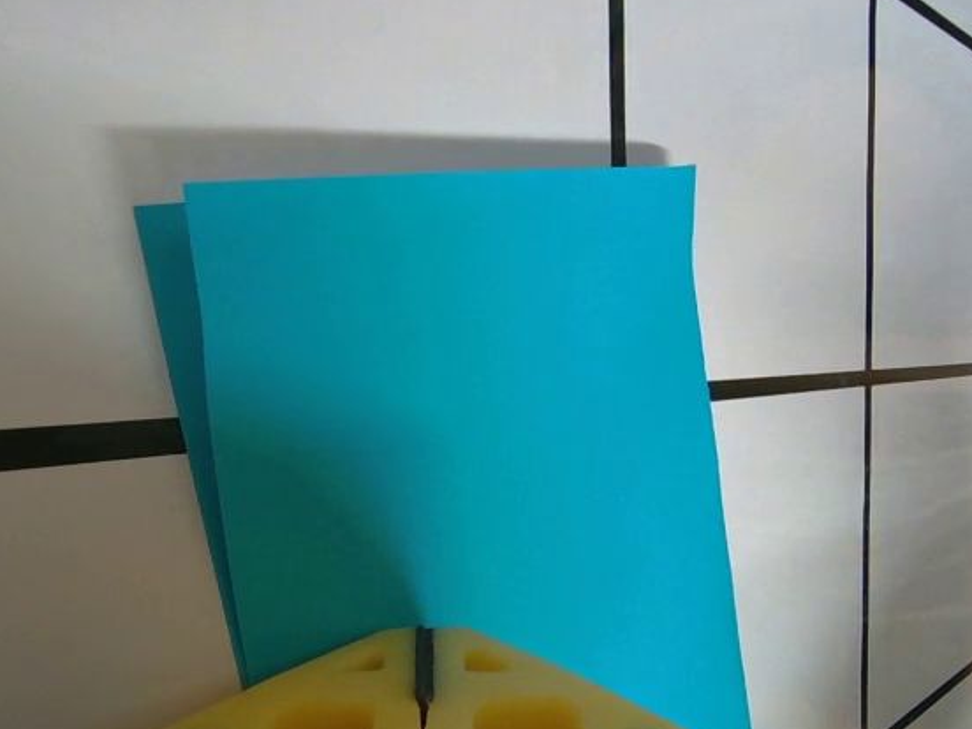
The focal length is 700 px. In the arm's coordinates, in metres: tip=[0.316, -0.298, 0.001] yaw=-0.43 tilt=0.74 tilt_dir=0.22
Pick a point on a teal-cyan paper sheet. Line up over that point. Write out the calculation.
Teal-cyan paper sheet: pixel (441, 386)
Where the gripper would land: (422, 660)
Gap right in the image ≈ -0.004 m
Gap up in the image ≈ 0.037 m
Image right, in the arm's axes = (cos(yaw), sin(yaw)) = (cos(-0.43), sin(-0.43)) = (0.909, -0.417)
Image up, in the arm's axes = (-sin(yaw), cos(yaw)) = (0.417, 0.909)
Move = gap right · image right + gap up · image up = -0.004 · (0.909, -0.417) + 0.037 · (0.417, 0.909) = (0.012, 0.035) m
Target = tip + move = (0.316, -0.298) + (0.012, 0.035) = (0.328, -0.263) m
Distance to move = √(0.012² + 0.035²) = 0.037 m
Lined up before the move (within 0.02 m)? 0.037 ≥ 0.02, so no
